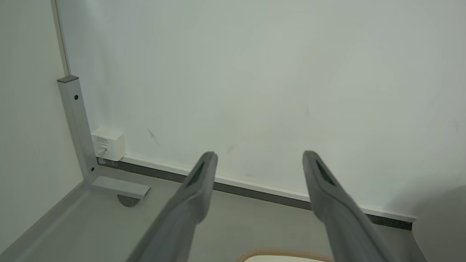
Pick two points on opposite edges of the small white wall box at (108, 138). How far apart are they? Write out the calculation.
Actual size ≈ 10.8 cm
Edge pixels: (108, 128), (108, 159)
Size in the image = 159 - 128 = 31 px
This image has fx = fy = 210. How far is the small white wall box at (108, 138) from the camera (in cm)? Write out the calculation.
Distance = focal length · actual size / size in the image = 210 · 10.8 / 31 = 73.2 cm
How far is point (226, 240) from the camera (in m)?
0.642
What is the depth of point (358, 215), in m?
0.071
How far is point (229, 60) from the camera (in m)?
0.574
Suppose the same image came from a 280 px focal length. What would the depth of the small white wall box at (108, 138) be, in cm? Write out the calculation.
Distance = focal length · actual size / size in the image = 280 · 10.8 / 31 = 97.5 cm
